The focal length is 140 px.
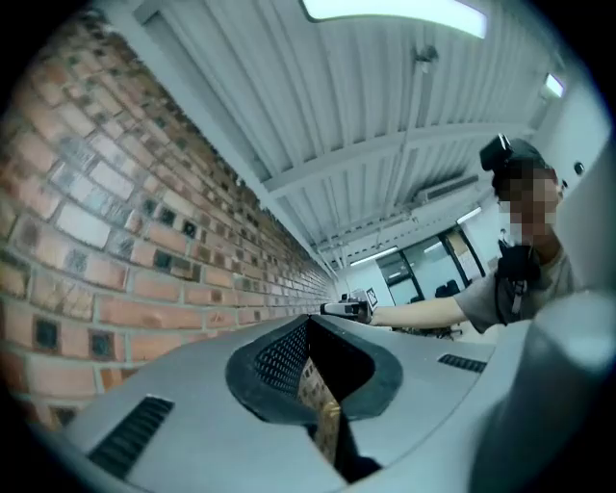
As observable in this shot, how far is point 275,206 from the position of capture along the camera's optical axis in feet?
4.15

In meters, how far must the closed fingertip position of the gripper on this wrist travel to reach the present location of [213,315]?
0.37

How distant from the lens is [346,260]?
392.1cm

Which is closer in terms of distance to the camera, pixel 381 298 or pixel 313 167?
pixel 313 167

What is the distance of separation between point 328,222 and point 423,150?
1.67 m

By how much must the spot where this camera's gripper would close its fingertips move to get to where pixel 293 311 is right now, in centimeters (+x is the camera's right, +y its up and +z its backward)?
(-9.1, -34.4, -72.1)

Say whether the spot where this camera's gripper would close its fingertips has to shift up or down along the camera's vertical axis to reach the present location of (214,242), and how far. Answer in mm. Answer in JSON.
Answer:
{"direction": "up", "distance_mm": 66}

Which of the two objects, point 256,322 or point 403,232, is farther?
point 403,232

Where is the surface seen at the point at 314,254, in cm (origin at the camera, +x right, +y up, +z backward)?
(11.6, -14.0, -227.7)

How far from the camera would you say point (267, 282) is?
681mm

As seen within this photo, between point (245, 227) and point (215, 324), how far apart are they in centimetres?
45.6

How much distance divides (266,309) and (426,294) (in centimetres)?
457.4

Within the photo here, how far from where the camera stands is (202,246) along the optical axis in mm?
382

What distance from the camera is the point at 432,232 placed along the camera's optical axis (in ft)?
11.67

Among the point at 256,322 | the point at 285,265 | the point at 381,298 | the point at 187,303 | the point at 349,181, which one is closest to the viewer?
the point at 187,303

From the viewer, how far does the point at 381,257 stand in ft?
12.94

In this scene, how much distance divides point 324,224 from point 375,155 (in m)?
1.32

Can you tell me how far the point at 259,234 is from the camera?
778 mm

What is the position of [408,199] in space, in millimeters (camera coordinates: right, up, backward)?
(1791, 814, -2194)

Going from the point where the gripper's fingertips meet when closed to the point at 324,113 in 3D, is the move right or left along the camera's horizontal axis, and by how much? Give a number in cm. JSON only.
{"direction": "right", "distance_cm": 13.1}

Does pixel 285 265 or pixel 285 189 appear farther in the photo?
pixel 285 189

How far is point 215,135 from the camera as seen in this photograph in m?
0.59

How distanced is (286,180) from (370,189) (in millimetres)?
1181

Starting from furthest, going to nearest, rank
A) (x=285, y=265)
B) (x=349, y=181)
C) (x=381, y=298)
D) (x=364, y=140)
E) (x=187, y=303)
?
(x=381, y=298)
(x=349, y=181)
(x=364, y=140)
(x=285, y=265)
(x=187, y=303)

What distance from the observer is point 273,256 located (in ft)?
2.83

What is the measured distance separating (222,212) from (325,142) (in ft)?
3.65

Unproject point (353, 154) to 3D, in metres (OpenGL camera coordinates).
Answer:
(0.419, 0.819, -1.143)
